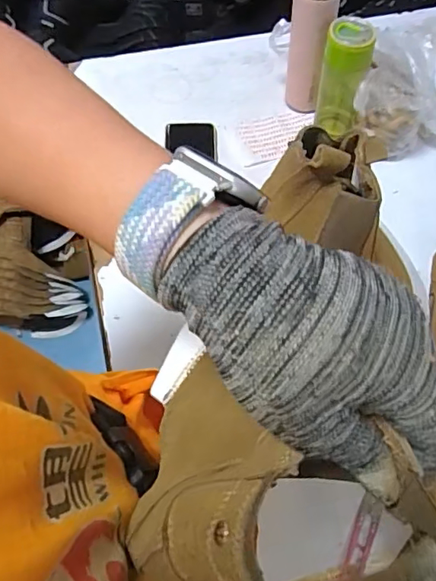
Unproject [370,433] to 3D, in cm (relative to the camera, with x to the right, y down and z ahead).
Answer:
(6.3, 5.8, 20.7)

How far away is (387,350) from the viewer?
0.599 ft

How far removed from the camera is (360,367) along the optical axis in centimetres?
18.1

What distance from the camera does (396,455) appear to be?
0.673 feet

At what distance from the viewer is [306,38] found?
73.0 cm

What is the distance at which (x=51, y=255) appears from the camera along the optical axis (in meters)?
1.628

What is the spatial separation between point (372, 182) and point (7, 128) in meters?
0.254

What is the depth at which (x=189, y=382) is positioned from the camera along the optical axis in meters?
0.361

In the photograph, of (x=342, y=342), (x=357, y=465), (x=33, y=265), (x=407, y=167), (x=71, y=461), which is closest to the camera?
(x=342, y=342)

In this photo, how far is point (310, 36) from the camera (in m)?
0.727

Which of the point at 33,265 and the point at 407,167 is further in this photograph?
the point at 33,265

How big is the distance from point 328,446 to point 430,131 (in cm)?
70.8

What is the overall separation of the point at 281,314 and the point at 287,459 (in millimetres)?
61

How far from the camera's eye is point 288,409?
18.8cm

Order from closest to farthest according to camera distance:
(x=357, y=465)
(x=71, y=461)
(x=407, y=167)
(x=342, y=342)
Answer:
(x=342, y=342)
(x=357, y=465)
(x=71, y=461)
(x=407, y=167)

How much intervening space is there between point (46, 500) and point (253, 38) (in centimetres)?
90.7

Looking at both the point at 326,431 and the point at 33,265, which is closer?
the point at 326,431

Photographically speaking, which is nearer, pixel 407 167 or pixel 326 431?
pixel 326 431

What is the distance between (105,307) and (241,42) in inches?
22.80

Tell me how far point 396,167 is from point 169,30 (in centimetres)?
97.7

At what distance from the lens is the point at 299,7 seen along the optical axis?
0.685 m

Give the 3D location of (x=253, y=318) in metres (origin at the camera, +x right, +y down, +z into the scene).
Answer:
(0.014, 0.010, 0.188)

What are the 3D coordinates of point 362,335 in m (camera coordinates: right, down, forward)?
(0.054, 0.016, 0.184)
